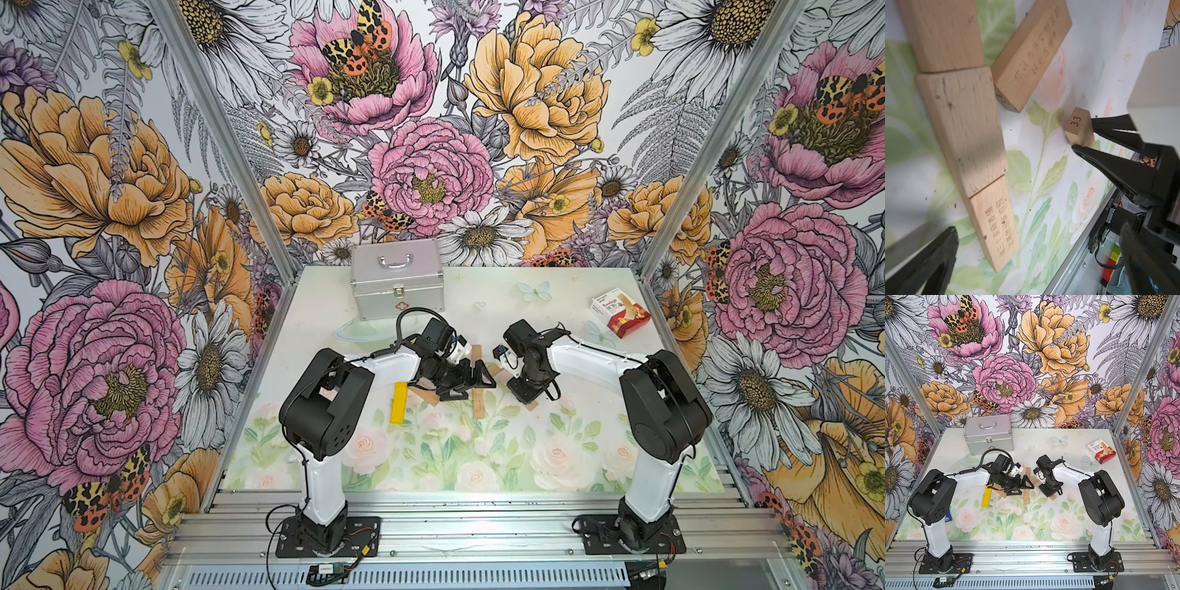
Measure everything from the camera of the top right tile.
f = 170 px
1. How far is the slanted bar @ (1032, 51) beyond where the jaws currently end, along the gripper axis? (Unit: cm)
4.8 cm
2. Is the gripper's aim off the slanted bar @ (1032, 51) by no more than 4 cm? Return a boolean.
False
